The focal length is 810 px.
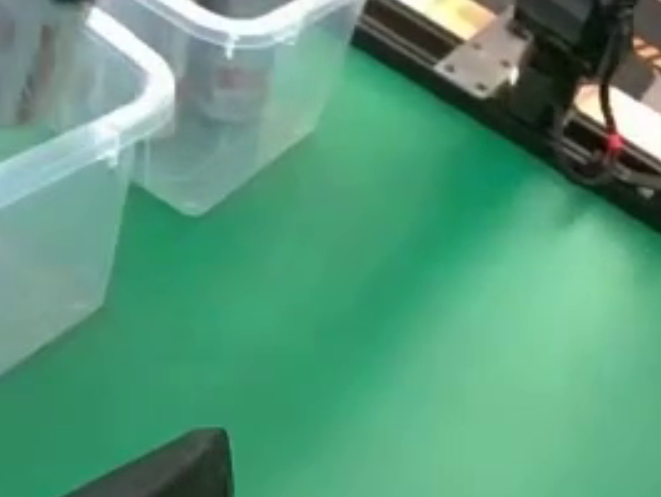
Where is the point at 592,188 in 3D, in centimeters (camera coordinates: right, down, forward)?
(21.7, -5.0, 65.4)

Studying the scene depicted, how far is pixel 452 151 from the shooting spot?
645mm

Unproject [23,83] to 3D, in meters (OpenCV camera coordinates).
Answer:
(-0.115, -0.062, 0.333)

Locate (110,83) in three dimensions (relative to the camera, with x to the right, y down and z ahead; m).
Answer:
(-0.095, -0.072, 0.381)

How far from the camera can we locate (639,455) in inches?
18.71

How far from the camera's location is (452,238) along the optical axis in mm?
571

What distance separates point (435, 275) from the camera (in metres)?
0.542

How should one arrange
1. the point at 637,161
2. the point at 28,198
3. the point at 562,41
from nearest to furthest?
1. the point at 28,198
2. the point at 562,41
3. the point at 637,161

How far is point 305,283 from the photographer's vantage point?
50.7cm

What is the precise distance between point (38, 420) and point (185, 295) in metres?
0.109

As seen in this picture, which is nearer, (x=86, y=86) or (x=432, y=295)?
(x=86, y=86)

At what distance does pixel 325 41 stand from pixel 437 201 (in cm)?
14.6

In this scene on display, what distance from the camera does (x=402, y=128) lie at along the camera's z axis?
2.118 feet

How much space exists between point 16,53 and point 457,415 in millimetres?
290

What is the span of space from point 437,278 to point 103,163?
0.827 ft

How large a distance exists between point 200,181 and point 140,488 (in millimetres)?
423

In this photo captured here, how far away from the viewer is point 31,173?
0.310 meters

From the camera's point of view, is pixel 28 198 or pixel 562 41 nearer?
pixel 28 198

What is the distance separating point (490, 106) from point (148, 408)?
395mm

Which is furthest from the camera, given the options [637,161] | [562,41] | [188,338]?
[637,161]

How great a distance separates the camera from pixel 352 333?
0.488 metres

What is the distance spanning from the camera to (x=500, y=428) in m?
0.464
